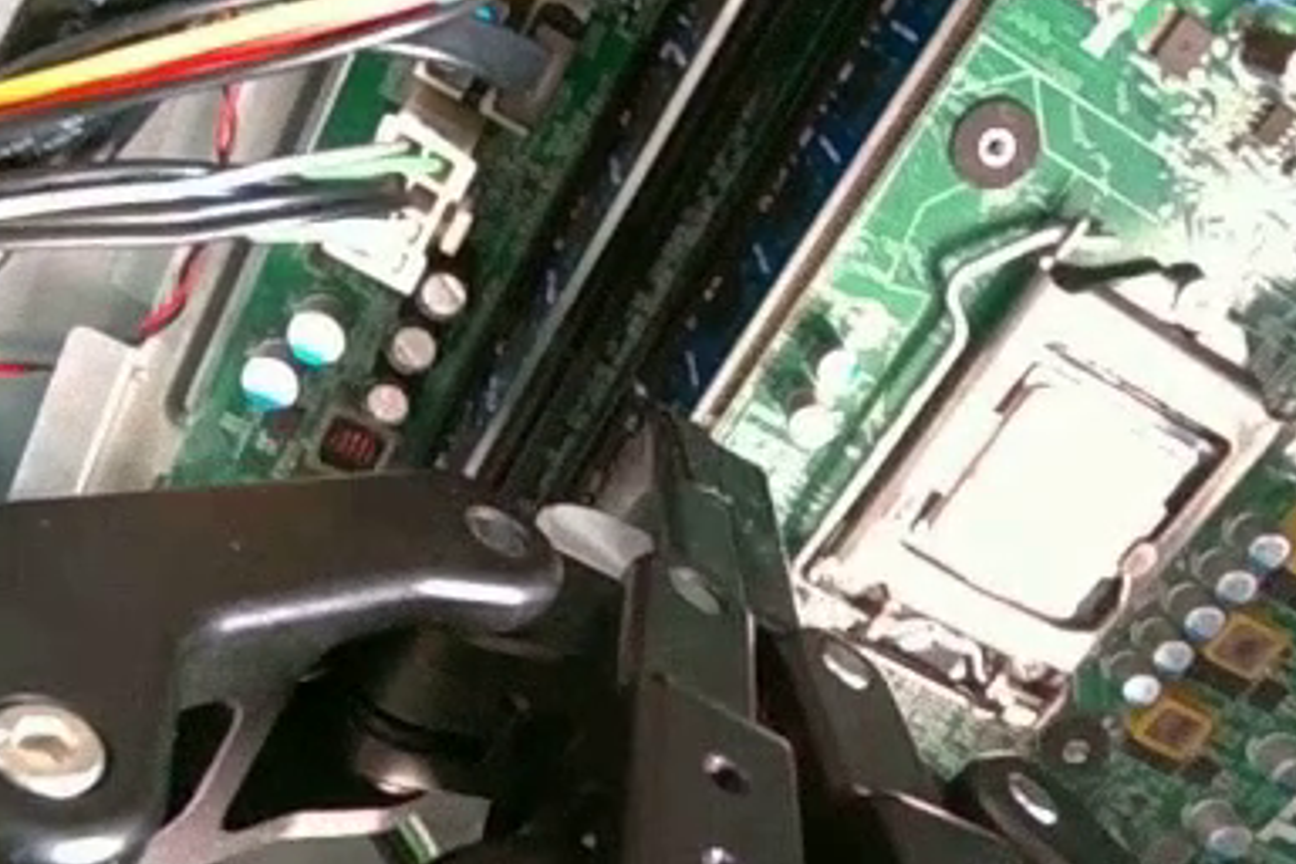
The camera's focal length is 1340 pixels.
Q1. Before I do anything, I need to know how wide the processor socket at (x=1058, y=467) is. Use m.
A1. 0.063 metres

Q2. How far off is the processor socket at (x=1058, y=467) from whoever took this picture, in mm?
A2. 197 millimetres

